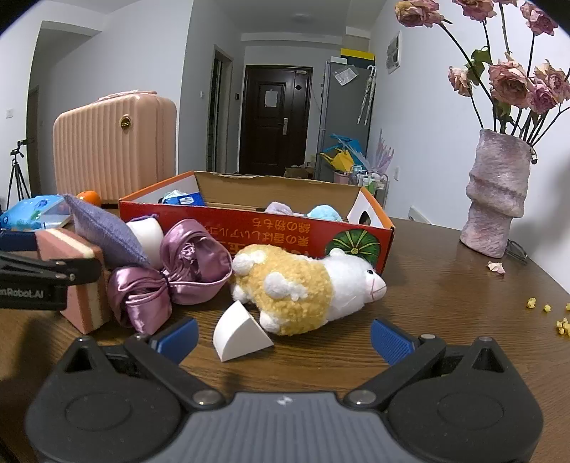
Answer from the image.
How far off is the spot at column 317, row 242 from whoever took this picture? Report lengths in cm.
27.3
how far apart the spot at column 471, row 362 and the spot at column 317, row 242
Report lengths in cm.
21.7
Is the spot at column 449, row 231 set back farther from the camera than the spot at column 498, row 328?
Yes
Which of the spot at column 113, row 168 or the spot at column 471, row 362 is the shorter distance from the camera?
spot at column 471, row 362
Which is nearer to us in this shot, the spot at column 66, row 278 or the spot at column 426, row 80?
spot at column 66, row 278
what's the real distance the spot at column 113, row 168 to the spot at column 66, row 278
Report lengths in cm.
41.5
